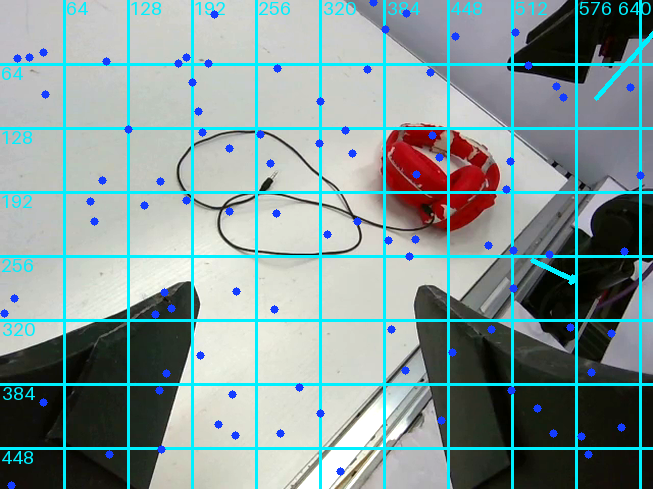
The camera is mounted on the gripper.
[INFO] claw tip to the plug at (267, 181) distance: 34 cm
